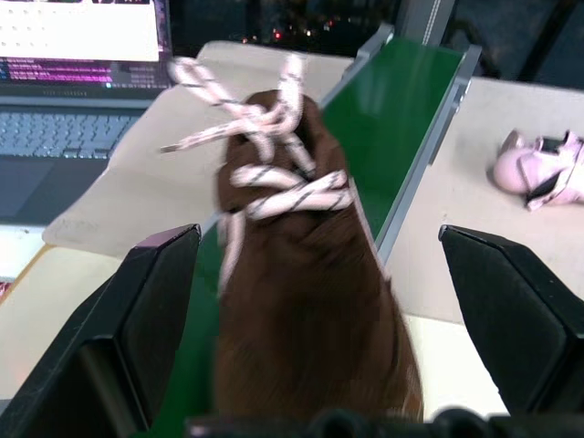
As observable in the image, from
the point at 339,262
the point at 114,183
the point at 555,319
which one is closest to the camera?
the point at 555,319

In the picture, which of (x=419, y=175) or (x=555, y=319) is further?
(x=419, y=175)

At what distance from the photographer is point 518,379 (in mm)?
72

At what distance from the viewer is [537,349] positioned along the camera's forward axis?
0.067 m

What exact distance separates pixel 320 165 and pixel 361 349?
68mm

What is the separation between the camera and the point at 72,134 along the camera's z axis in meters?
0.506

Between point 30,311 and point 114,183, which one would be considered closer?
point 30,311

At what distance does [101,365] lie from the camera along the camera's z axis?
61 mm

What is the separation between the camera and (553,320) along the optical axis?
63mm

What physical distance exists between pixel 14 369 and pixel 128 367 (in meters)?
0.214

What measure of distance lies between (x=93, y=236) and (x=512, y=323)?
0.964 feet

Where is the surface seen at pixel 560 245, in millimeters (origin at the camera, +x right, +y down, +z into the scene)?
(221, 21, 292)

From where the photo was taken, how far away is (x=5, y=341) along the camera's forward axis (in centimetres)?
22.5

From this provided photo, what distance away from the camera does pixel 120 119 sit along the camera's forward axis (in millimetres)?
510

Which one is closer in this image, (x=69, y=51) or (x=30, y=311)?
(x=30, y=311)

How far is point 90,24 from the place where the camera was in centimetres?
47.2

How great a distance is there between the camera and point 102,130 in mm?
505

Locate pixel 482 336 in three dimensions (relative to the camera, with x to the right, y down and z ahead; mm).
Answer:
(46, 28, 86)

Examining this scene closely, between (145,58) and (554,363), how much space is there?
0.556m

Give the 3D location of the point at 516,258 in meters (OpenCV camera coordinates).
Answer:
(0.048, 0.008, 0.077)

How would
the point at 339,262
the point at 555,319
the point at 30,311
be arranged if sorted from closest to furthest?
the point at 555,319
the point at 339,262
the point at 30,311

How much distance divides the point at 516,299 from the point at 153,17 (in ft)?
1.777

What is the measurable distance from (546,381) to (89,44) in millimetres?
592
